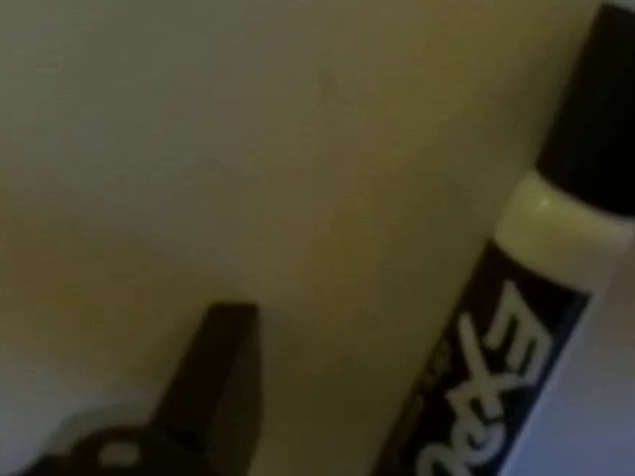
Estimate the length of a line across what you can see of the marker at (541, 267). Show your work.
Actual size ≈ 1.5 cm
Edge pixels: (492, 240), (593, 297)
Size in pixels = √((593 − 492)² + (297 − 240)²) = 116 px
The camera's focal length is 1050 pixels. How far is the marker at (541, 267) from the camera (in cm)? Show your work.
Depth = focal length × actual size / size in pixels = 1050 × 1.5 / 116 = 13.6 cm
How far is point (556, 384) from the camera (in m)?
0.155
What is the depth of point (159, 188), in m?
0.146
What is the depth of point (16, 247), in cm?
14.8
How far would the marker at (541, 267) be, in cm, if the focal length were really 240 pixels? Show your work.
Depth = focal length × actual size / size in pixels = 240 × 1.5 / 116 = 3.1 cm
